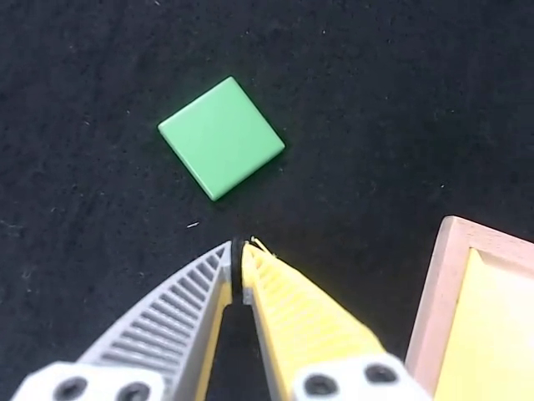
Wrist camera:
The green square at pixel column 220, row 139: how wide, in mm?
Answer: 35 millimetres
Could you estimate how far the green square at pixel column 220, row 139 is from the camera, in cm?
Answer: 14.4 centimetres
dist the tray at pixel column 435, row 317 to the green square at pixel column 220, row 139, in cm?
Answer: 10.8 centimetres
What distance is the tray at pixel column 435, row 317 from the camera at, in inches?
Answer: 5.8 inches
